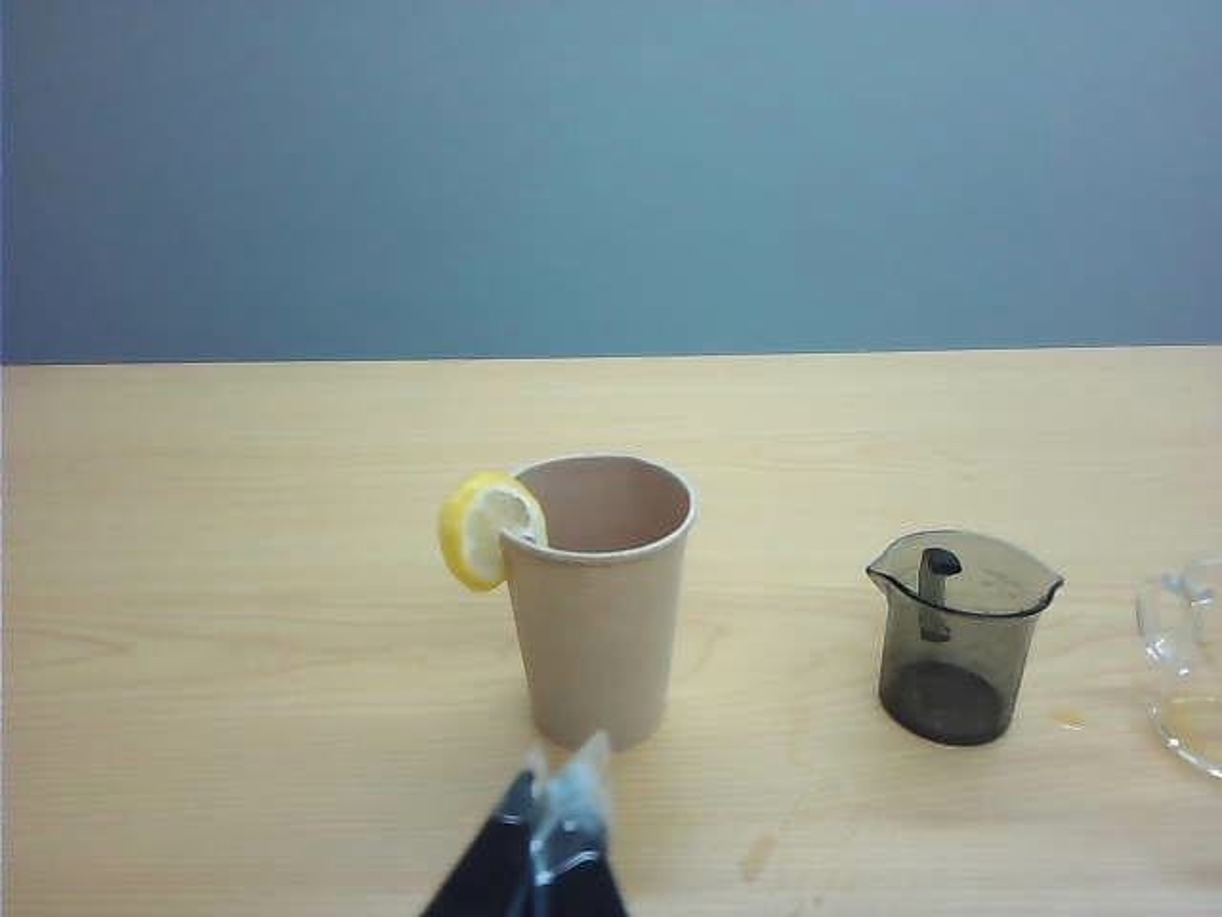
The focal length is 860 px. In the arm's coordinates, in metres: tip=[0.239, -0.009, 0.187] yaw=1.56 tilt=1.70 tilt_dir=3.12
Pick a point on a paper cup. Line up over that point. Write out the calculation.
Paper cup: pixel (602, 612)
Spot straight below the gripper: below the image
Offset right in the image ~ -0.004 m
Offset up in the image ~ 0.172 m
Image right, in the arm's axes = (cos(yaw), sin(yaw)) = (cos(1.56), sin(1.56)) = (0.011, 1.000)
Image up, in the arm's axes = (-sin(yaw), cos(yaw)) = (-1.000, 0.011)
Move = offset right * image right + offset up * image up = -0.004 * (0.011, 1.000) + 0.172 * (-1.000, 0.011) = (-0.172, -0.002) m
New position = tip + move = (0.239, -0.009) + (-0.172, -0.002) = (0.067, -0.011) m
Length of the move = sqrt((-0.172)**2 + (-0.002)**2) = 0.172 m
Lined up to begin with (within 0.02 m)? 0.172 >= 0.02, so no
